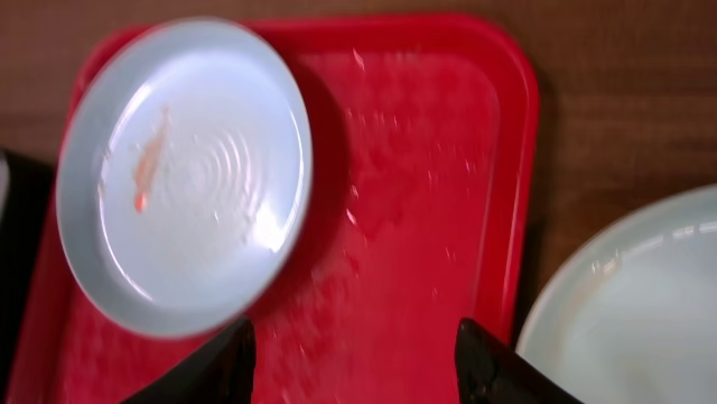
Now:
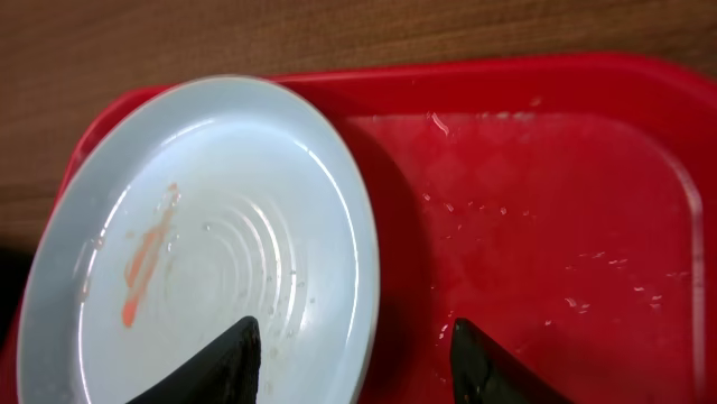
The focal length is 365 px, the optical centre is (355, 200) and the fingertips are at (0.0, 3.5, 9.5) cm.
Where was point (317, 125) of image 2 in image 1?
[278, 68]
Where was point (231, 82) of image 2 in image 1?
[207, 26]
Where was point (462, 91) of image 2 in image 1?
[372, 36]
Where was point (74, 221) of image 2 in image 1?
[86, 135]
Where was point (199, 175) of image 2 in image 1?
[186, 101]
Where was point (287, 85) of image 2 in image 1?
[253, 29]
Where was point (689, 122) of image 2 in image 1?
[499, 63]
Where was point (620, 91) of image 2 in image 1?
[465, 40]
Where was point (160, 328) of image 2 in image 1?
[164, 211]
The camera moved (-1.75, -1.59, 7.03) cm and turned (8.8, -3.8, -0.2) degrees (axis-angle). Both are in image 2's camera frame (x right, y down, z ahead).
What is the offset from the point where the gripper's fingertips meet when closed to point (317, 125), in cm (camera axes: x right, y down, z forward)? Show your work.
Match in image 1: (278, 68)
Lens distortion: small, but the point shifts too little to triangulate reliably
Estimated depth: about 14.3 cm
Right of the camera = (x - centre x) * depth / focal length = (317 - 355) * 14.3 / 365 = -1.5 cm
Down from the camera = (y - centre y) * depth / focal length = (125 - 200) * 14.3 / 365 = -2.9 cm
From the fingertips = (right, down, depth) - fingertips = (-1.5, -2.9, 14.3) - (0.0, 3.5, 9.5) = (-1.5, -6.4, 4.8) cm
Is that point where the fingertips would close? no
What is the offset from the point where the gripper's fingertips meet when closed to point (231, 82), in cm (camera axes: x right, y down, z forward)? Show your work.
Match in image 1: (207, 26)
Lens distortion: small, but the point shifts too little to triangulate reliably
Estimated depth: about 16.5 cm
Right of the camera = (x - centre x) * depth / focal length = (231 - 355) * 16.5 / 365 = -5.6 cm
Down from the camera = (y - centre y) * depth / focal length = (82 - 200) * 16.5 / 365 = -5.3 cm
From the fingertips = (right, down, depth) - fingertips = (-5.6, -5.3, 16.5) - (0.0, 3.5, 9.5) = (-5.6, -8.8, 7.0) cm
Is that point where the fingertips would close? no
